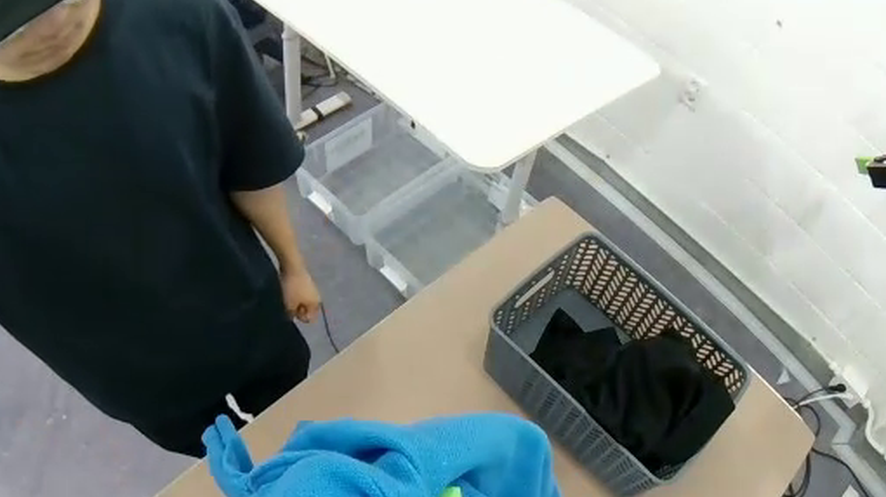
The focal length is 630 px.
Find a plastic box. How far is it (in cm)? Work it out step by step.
Position in the image: (363, 162)
Endpoints: (330, 133), (396, 194)
Apparent span = sqrt((396 - 330)^2 + (194 - 133)^2) = 90 px
True span ≈ 30.6 cm
Depth = focal length * true span / apparent span = 630 * 30.6 / 90 = 214.2 cm
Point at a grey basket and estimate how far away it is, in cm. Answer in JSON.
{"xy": [588, 280], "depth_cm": 90.3}
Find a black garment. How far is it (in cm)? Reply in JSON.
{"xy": [59, 202], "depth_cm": 50.3}
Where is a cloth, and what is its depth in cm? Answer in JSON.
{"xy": [662, 405], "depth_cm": 68.8}
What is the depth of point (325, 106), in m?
2.19
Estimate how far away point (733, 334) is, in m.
1.99
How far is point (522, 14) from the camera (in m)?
1.29
